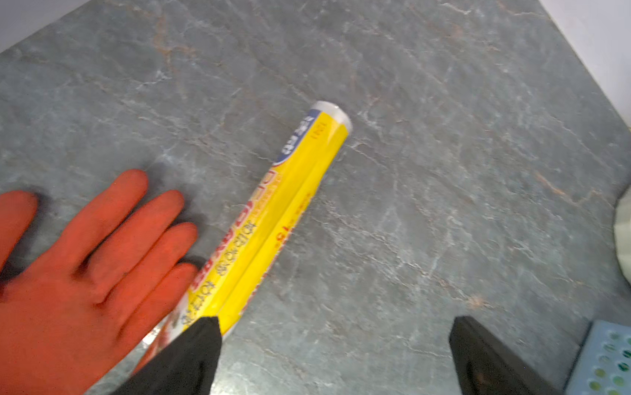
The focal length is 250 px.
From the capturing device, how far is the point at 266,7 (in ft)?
0.759

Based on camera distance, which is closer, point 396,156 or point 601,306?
point 396,156

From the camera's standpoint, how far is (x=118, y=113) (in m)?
0.197

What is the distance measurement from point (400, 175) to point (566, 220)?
24.0 centimetres

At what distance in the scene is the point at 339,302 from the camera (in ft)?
0.732

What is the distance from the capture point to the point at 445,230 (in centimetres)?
25.5

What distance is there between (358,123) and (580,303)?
0.344 metres

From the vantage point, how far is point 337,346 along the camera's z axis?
0.220m

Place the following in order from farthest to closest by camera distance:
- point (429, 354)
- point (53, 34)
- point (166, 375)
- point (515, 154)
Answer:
1. point (515, 154)
2. point (429, 354)
3. point (53, 34)
4. point (166, 375)

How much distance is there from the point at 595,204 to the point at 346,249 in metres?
0.359

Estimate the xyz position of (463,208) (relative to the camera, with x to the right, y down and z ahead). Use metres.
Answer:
(0.162, 0.012, 0.263)

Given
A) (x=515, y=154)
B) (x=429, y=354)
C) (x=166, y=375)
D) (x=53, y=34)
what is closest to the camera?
(x=166, y=375)

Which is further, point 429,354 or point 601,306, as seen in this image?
point 601,306

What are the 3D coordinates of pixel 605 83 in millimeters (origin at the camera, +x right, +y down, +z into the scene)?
(428, -157, 337)

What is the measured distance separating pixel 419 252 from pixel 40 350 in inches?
11.31

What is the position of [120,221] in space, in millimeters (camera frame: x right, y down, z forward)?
(-136, 15, 183)

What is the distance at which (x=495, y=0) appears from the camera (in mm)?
305

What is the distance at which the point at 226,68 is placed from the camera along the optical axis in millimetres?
218

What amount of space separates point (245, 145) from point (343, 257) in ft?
0.416

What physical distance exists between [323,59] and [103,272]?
23.6cm

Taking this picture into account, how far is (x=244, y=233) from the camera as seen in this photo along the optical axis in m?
0.172

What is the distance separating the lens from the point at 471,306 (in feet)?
0.835
